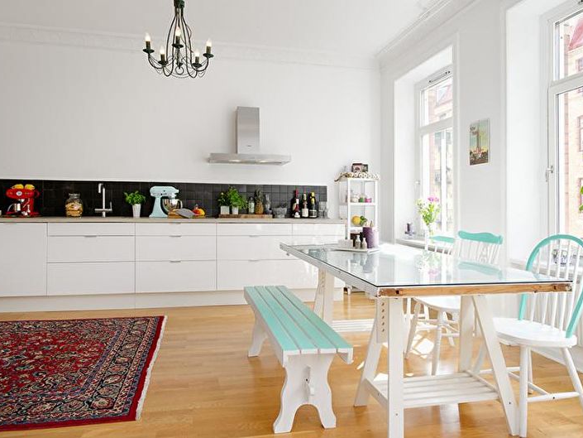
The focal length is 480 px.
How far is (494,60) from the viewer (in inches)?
146

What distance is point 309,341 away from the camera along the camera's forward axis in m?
2.16

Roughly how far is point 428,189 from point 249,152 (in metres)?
2.03

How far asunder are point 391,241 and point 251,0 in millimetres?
2980

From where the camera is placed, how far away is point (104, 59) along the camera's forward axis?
5.10 m

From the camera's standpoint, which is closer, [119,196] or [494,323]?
[494,323]

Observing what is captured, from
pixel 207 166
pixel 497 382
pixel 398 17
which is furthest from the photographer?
pixel 207 166

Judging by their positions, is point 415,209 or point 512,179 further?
point 415,209

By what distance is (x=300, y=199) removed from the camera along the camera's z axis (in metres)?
5.59

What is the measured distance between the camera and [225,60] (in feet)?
17.6

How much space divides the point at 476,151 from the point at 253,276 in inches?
95.4

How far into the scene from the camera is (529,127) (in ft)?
11.9

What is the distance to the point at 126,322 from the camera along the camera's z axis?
405 centimetres

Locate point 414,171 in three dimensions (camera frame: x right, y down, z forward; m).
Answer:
(1.43, -0.55, 5.58)

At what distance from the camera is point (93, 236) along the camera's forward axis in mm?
4566

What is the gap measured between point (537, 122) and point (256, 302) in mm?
2520

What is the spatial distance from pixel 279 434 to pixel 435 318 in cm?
273

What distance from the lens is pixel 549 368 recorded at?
9.82ft

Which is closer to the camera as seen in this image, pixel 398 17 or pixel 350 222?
pixel 398 17

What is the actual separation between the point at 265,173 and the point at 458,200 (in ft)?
7.30

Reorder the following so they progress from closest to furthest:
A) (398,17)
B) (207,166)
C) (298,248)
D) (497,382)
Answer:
(497,382) < (298,248) < (398,17) < (207,166)

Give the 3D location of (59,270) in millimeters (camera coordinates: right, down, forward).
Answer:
(-2165, 480, 4500)

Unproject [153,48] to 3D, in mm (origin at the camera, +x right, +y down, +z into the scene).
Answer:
(-1450, -1789, 5049)
